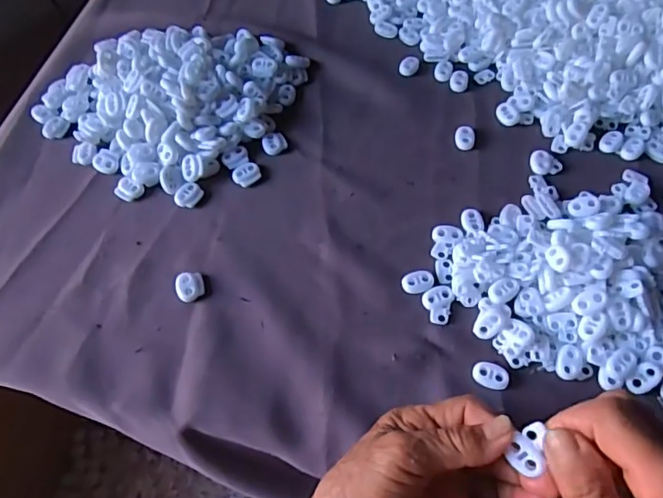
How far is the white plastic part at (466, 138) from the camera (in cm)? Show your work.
Edges: (464, 125), (464, 151)
Real span: about 2.1 cm
Apparent span = 151 - 125 = 26 px
Focal length: about 550 px
Depth = focal length * real span / apparent span = 550 * 2.1 / 26 = 44.4 cm
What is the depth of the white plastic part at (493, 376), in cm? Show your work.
Edges: (472, 370), (509, 382)
Real span: about 2.5 cm
Apparent span = sqrt((509 - 472)^2 + (382 - 370)^2) = 39 px
Depth = focal length * real span / apparent span = 550 * 2.5 / 39 = 35.3 cm
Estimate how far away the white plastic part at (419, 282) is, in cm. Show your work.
Edges: (401, 282), (434, 282)
Real span: about 2.3 cm
Apparent span = 434 - 401 = 33 px
Depth = focal length * real span / apparent span = 550 * 2.3 / 33 = 38.3 cm
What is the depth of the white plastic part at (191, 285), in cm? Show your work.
Edges: (189, 272), (189, 303)
Real span: about 2.2 cm
Apparent span = 303 - 272 = 31 px
Depth = focal length * real span / apparent span = 550 * 2.2 / 31 = 39.0 cm
